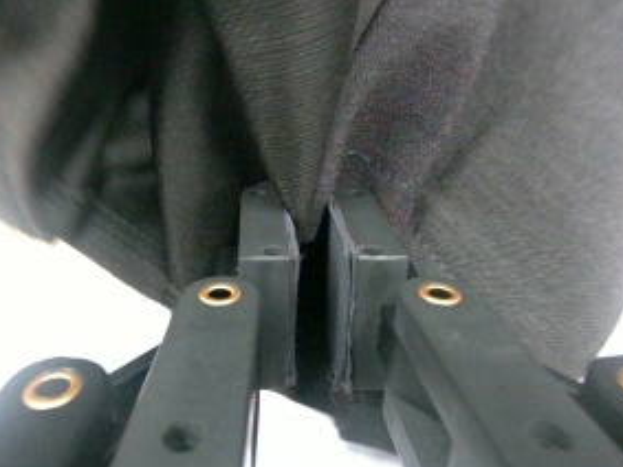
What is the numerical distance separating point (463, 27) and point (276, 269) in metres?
0.080

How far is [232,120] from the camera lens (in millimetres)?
103

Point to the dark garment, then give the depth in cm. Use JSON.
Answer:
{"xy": [423, 124], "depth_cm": 12.5}

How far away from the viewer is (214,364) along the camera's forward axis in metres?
0.061

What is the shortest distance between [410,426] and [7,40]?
111 mm

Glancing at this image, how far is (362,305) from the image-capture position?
8.6 cm

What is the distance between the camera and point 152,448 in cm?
4.9

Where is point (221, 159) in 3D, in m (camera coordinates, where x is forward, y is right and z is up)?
(0.106, -0.020, 0.017)

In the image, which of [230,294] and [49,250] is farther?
[49,250]

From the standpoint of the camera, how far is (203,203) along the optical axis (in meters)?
0.107

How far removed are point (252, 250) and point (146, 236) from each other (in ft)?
0.144

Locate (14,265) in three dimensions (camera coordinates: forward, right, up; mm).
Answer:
(128, -84, -9)

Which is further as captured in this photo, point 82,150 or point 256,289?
point 82,150

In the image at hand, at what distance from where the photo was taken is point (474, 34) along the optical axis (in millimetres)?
121

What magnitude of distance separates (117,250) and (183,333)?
2.39 inches

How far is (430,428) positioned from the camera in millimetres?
77

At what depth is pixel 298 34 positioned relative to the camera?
0.295 ft
